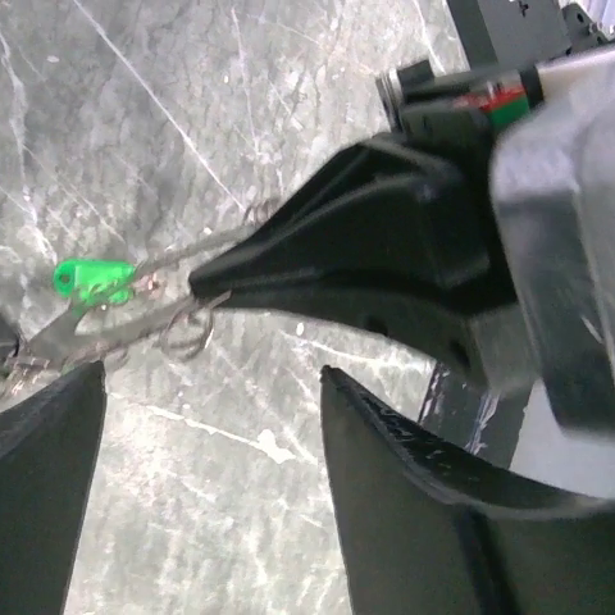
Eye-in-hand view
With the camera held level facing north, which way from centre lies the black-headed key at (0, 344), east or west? west
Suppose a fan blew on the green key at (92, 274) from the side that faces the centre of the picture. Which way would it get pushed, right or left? left
